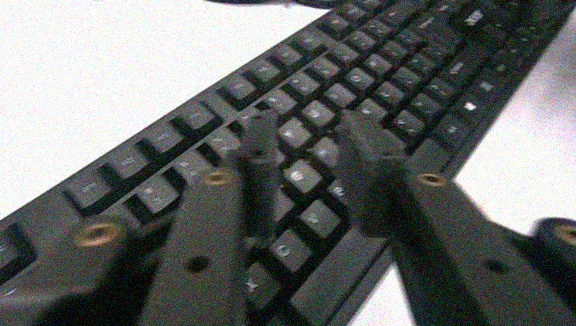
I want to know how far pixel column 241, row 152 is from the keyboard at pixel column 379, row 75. 12.4cm
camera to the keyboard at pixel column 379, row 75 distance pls 17.5cm
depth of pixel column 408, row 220 7.0cm
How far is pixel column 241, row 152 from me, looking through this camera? 8.3cm
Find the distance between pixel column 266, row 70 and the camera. 16.7cm
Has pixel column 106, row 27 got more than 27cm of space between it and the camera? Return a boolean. False
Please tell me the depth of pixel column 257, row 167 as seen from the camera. 8.0cm
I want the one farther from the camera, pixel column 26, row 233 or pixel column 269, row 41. Pixel column 269, row 41
